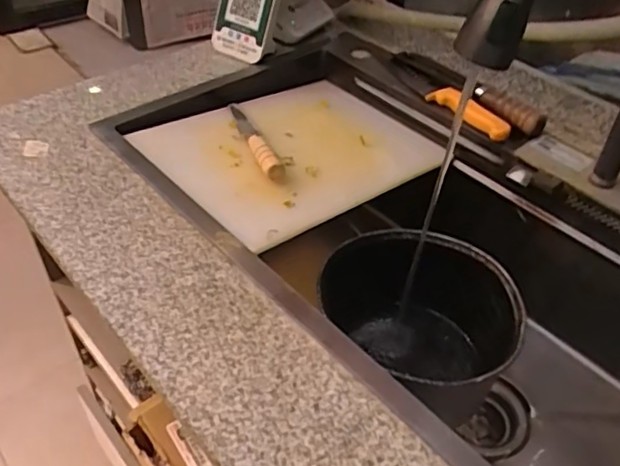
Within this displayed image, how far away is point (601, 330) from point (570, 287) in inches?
2.57

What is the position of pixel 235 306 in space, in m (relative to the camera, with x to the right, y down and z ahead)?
(-0.070, 0.069, 0.549)

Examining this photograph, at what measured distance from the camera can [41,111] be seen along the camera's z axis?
2.496 feet

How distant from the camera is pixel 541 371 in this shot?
767 millimetres

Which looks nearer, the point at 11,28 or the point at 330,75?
the point at 330,75

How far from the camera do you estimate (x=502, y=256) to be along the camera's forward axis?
802 millimetres

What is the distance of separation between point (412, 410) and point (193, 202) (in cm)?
33.1

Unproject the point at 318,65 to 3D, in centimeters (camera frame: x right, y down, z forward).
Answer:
(1.3, -24.8, 86.8)

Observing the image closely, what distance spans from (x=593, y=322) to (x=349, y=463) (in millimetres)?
456

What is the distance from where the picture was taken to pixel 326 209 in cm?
66.8

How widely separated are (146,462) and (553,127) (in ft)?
2.106

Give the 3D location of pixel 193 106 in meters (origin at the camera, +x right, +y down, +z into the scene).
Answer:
(-0.158, -0.172, 0.795)

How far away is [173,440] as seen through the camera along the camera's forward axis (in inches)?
23.66

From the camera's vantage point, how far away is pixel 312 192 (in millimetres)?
696

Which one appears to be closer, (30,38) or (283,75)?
(283,75)

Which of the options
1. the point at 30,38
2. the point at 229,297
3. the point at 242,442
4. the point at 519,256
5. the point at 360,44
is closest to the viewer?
the point at 242,442

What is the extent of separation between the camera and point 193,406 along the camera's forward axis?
478 mm

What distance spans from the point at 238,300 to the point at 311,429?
5.75 inches

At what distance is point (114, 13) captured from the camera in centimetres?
212.2

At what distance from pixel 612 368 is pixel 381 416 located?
16.68 inches

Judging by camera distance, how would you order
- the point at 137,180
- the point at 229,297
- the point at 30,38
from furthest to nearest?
1. the point at 30,38
2. the point at 137,180
3. the point at 229,297

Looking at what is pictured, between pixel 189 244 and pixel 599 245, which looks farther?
pixel 599 245

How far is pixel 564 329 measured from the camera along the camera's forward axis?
778 millimetres
